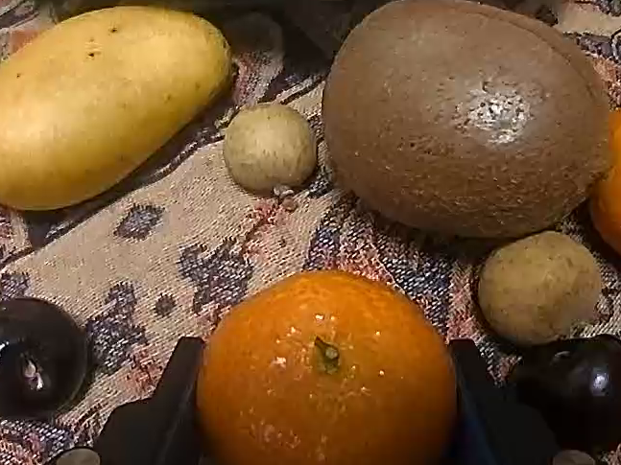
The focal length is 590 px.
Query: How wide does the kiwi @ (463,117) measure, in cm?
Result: About 6cm across.
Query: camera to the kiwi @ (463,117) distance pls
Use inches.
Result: 4in or so.
